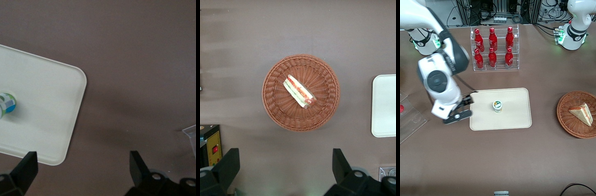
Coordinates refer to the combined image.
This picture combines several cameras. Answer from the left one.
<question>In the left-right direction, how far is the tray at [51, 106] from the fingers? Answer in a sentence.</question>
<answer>Seen from the wrist camera, the tray at [51, 106] is offset from the fingertips by 9.8 cm left.</answer>
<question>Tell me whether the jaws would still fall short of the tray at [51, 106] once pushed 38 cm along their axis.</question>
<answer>no</answer>
